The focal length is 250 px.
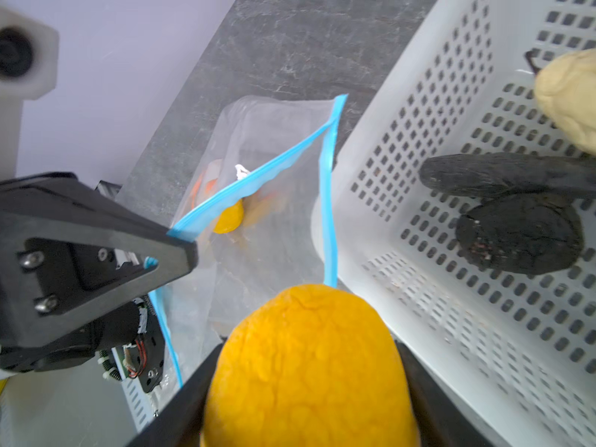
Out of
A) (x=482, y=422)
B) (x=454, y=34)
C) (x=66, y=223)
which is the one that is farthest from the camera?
(x=482, y=422)

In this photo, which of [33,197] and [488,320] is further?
[488,320]

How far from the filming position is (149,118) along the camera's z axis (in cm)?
54.2

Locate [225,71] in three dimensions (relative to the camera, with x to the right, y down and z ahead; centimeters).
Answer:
(-12.4, -24.8, 43.2)

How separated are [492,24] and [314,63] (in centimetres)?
21.0

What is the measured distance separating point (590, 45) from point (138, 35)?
612 mm

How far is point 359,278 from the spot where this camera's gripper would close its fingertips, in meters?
0.078

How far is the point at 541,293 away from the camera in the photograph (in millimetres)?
195

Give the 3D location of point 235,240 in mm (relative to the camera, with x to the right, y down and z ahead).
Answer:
(-86, 22, 357)

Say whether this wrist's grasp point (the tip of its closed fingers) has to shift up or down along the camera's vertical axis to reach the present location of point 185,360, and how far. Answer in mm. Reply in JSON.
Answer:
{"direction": "down", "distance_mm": 134}

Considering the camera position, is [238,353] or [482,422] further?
[482,422]

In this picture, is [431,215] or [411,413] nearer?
[411,413]

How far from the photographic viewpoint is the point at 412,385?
0.246 ft

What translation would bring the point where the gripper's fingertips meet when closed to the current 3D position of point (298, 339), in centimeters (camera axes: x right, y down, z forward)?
(-0.3, -1.9, -3.1)

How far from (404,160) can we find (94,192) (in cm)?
21.9

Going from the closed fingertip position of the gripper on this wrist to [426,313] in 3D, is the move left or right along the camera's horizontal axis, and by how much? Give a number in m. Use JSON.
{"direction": "right", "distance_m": 0.081}

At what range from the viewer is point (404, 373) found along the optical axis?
0.079 metres

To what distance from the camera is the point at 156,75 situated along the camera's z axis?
50.1cm

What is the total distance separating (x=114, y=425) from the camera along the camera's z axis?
0.414m

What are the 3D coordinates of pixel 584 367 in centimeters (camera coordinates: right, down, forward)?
(21.0, 9.9, 17.8)

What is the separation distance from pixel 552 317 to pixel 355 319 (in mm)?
222

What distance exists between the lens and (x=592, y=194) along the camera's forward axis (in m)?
0.169

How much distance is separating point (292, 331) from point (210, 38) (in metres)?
0.609

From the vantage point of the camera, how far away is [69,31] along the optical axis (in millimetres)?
403

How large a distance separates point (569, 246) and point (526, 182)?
5.3 cm

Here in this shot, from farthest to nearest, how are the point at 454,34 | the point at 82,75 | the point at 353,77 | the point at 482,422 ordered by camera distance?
1. the point at 82,75
2. the point at 353,77
3. the point at 482,422
4. the point at 454,34

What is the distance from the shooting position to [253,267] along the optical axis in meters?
0.337
